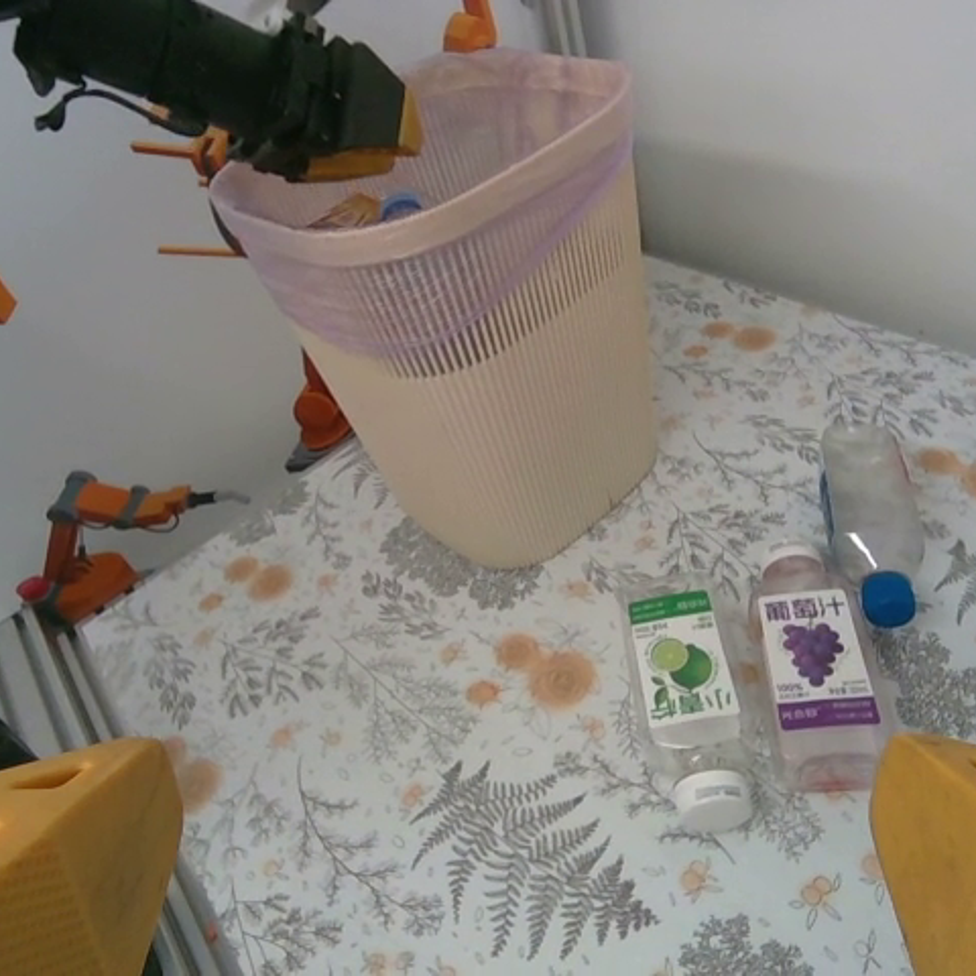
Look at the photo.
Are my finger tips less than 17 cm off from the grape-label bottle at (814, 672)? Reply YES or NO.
NO

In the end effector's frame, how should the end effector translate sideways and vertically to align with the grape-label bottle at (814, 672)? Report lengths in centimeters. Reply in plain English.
It's 16.7 cm to the right and 22.5 cm down.

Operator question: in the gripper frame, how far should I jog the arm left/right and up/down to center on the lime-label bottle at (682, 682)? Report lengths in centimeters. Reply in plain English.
Aligning the claw with the lime-label bottle at (682, 682) in the gripper's own frame takes 9.5 cm to the right and 24.1 cm down.

